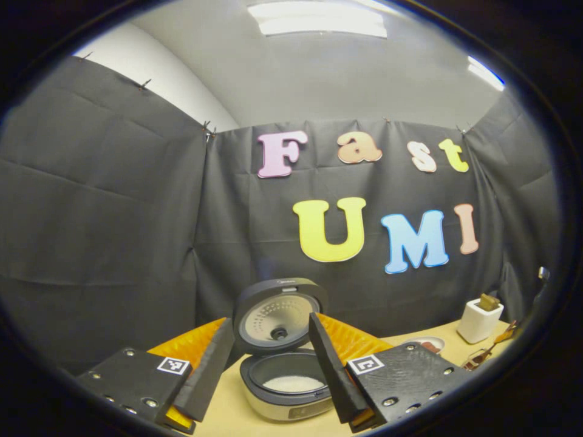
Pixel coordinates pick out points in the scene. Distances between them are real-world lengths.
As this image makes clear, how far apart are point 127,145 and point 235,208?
0.68 meters

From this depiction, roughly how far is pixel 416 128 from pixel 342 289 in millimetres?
1225

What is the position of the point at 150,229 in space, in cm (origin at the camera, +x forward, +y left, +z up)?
(67.6, 60.8, -5.6)

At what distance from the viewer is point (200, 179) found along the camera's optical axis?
1090 mm

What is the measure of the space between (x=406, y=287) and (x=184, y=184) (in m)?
1.27

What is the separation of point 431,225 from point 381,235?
285mm

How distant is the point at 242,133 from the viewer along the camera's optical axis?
1.18 metres

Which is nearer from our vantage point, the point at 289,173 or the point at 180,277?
the point at 180,277

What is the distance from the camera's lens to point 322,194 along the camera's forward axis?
3.121 feet

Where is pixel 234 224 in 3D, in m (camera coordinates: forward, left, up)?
(0.991, 0.303, -0.035)

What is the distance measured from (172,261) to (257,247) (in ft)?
1.40

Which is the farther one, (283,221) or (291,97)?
(291,97)

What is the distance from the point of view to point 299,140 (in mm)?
1077

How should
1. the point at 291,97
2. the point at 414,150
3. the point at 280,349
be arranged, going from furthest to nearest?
1. the point at 291,97
2. the point at 414,150
3. the point at 280,349

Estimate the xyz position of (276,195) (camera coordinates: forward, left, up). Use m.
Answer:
(0.999, 0.080, 0.138)

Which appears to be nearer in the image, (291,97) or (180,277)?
(180,277)

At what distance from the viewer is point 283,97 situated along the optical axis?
90.47 inches

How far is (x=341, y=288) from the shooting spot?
777 millimetres

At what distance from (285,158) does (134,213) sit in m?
0.85

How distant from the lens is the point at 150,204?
0.69 meters

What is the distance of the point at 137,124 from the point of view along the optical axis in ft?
1.97

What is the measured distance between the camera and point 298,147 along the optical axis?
107.2cm

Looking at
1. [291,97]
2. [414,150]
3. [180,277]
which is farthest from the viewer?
[291,97]
